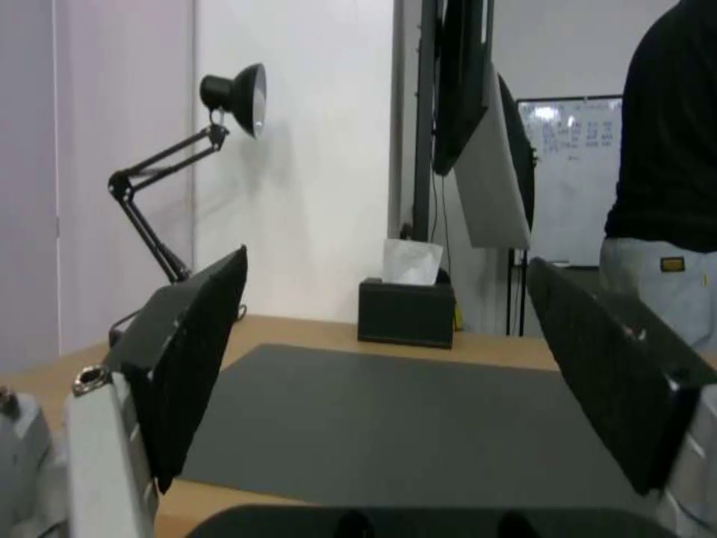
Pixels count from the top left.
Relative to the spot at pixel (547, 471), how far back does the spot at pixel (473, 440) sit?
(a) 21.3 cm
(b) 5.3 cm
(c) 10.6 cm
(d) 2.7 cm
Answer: b
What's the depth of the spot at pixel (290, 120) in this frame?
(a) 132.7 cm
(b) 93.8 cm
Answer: b
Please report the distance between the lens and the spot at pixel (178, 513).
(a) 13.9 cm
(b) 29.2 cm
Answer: b
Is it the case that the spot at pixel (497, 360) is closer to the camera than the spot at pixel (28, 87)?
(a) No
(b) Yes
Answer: b
